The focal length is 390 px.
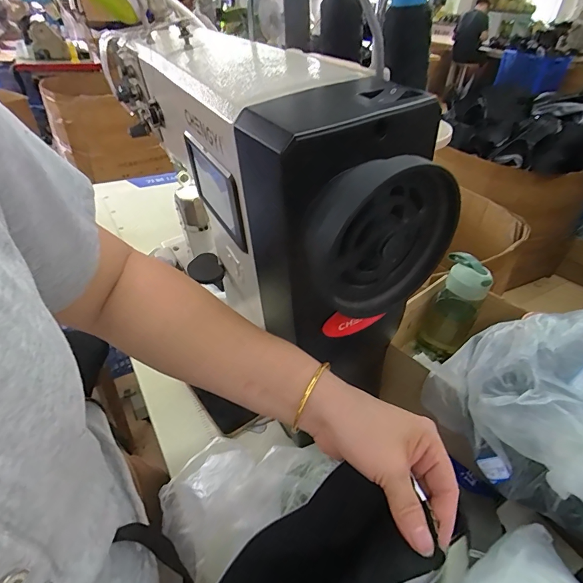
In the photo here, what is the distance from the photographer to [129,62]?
520mm

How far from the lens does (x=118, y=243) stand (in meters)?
0.339

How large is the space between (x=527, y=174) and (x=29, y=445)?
7.509 ft

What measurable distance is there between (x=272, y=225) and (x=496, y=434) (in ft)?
1.044

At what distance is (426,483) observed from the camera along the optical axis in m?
0.285

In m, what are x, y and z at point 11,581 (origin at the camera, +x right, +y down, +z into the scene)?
(-0.085, 0.088, 0.119)

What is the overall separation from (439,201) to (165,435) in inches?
18.24

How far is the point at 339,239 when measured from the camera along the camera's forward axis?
0.250 meters

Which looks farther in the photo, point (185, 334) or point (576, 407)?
point (576, 407)

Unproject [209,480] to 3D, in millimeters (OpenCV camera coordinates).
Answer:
(-83, 192, 396)

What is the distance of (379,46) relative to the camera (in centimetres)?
31.3

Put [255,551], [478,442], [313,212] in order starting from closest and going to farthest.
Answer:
[313,212] < [255,551] < [478,442]

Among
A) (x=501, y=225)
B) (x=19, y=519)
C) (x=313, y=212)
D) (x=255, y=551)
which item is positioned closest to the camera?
(x=19, y=519)

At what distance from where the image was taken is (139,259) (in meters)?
0.338

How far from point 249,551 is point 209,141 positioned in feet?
1.090

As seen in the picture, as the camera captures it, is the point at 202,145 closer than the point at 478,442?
Yes

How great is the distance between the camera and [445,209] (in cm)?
26.7

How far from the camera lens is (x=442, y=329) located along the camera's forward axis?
2.222 ft

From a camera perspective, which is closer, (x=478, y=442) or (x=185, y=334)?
(x=185, y=334)

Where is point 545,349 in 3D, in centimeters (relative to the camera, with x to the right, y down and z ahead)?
(27.3, 6.2, 41.9)

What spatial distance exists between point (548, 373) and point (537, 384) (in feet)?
0.090

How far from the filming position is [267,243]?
1.053ft

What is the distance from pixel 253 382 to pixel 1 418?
0.621ft
